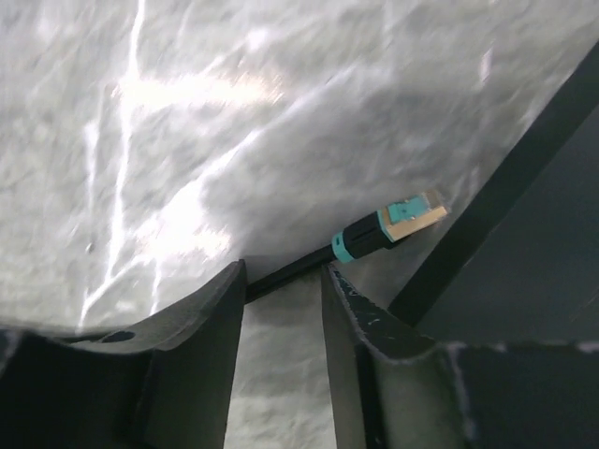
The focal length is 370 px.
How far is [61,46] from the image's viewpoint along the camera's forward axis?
131mm

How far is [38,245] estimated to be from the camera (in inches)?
6.00

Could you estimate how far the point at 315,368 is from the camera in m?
0.17

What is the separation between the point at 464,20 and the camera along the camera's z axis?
0.413 ft

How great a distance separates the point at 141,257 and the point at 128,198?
0.03m

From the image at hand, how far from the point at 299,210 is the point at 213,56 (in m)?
0.07

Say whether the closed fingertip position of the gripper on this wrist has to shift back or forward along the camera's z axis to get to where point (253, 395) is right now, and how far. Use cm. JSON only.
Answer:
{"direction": "forward", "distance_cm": 2.2}

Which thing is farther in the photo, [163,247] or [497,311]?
[163,247]

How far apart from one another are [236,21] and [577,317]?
15.9 centimetres

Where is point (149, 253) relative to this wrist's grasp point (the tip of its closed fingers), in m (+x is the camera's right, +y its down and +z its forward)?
(-0.056, -0.006, 0.003)

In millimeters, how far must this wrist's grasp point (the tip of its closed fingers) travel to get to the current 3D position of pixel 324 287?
22

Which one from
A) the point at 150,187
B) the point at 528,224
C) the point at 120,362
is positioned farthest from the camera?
the point at 150,187

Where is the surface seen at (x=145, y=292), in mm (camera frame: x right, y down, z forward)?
(-66, 28, 157)

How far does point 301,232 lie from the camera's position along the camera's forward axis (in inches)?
5.84

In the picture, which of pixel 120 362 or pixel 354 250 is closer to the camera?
pixel 120 362

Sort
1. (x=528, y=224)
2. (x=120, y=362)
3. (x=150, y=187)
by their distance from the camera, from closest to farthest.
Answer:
(x=120, y=362) < (x=528, y=224) < (x=150, y=187)

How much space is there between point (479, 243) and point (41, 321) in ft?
0.61

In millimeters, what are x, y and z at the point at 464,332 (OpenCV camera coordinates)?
(60, 38, 131)

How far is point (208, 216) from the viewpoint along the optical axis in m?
0.15

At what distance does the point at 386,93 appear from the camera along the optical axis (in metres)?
0.13

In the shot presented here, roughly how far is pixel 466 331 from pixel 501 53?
100 millimetres

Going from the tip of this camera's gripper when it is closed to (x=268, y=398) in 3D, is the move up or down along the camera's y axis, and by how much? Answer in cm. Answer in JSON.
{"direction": "down", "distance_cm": 6.3}

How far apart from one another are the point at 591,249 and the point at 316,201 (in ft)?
0.31

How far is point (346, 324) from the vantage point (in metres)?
0.09

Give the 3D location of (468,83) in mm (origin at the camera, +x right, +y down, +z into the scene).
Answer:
(62, -52, 131)

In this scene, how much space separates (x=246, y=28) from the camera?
0.13m

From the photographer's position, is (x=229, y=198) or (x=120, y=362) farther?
(x=229, y=198)
